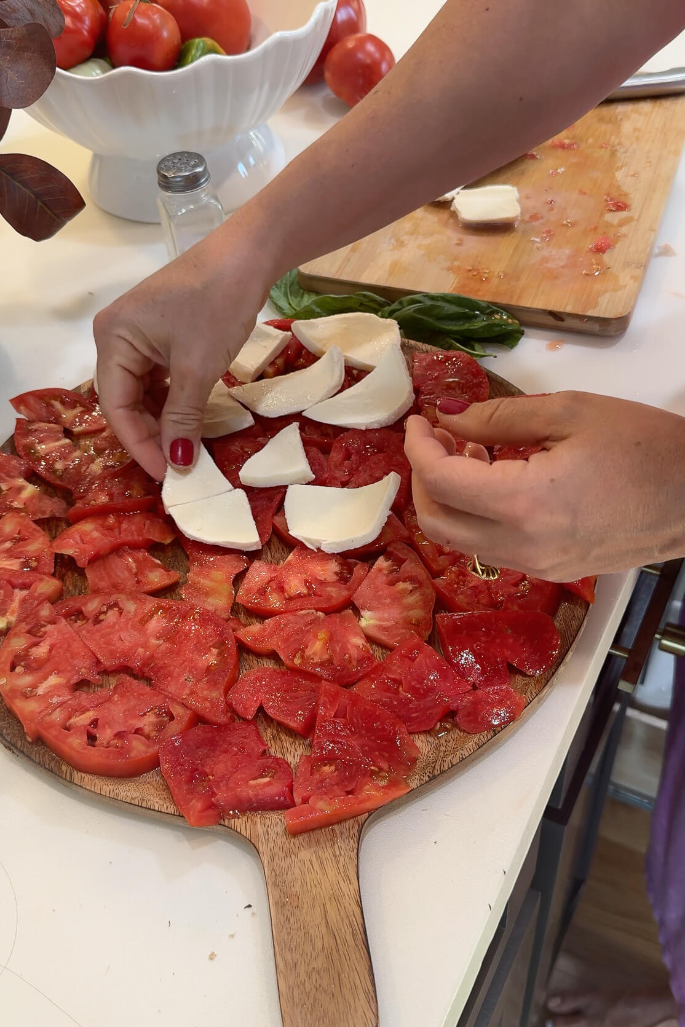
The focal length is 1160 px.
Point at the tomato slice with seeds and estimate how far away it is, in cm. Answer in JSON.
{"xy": [114, 728], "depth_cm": 60.1}
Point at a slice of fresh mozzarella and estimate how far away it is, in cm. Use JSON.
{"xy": [339, 514], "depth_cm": 68.8}
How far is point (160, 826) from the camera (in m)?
0.59
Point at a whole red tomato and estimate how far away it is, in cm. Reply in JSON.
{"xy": [356, 67], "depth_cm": 97.3}
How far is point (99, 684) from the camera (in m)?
0.63
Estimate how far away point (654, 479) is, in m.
0.55
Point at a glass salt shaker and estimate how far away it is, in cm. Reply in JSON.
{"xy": [186, 201], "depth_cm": 77.6}
